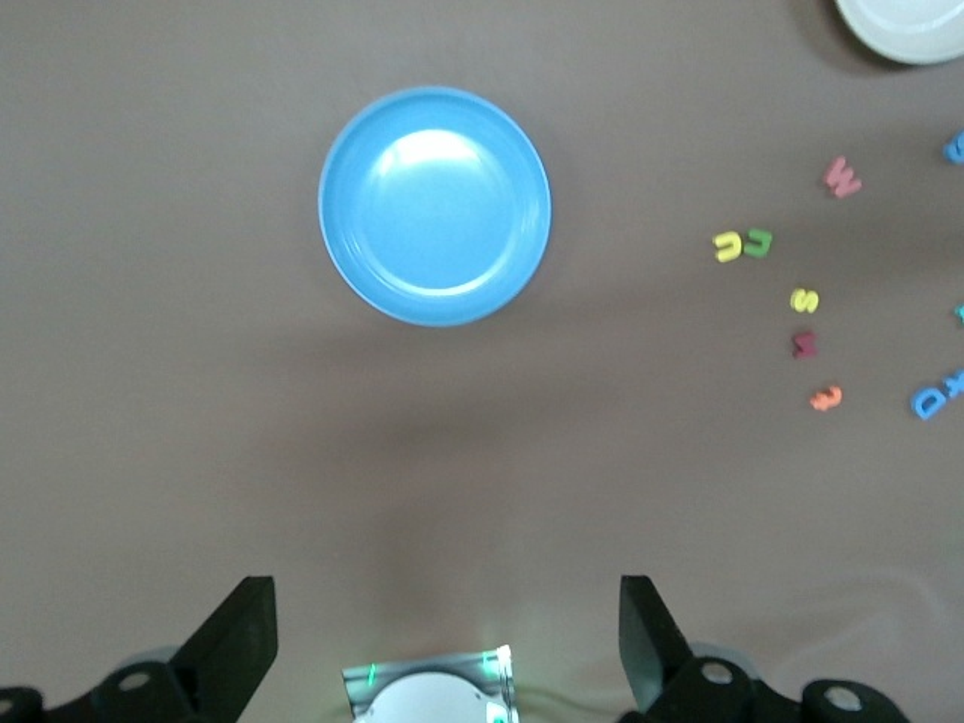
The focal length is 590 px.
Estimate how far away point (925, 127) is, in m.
0.53
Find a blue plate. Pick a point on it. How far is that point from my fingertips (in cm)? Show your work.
Where the fingertips would meet: at (450, 588), depth ≈ 16.4 cm
Blue plate: at (437, 204), depth ≈ 51.5 cm
Ahead = object depth - fingertip depth = 51.5 - 16.4 = 35.1 cm
Right of the fingertips ≈ -3.3 cm
Down from the fingertips ≈ -20.7 cm
Straight-line distance = sqrt(ahead^2 + right^2 + down^2) = sqrt(35.1^2 + (-3.3)^2 + (-20.7)^2) = 40.9 cm
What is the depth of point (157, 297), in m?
0.52
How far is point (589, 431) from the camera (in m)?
0.60
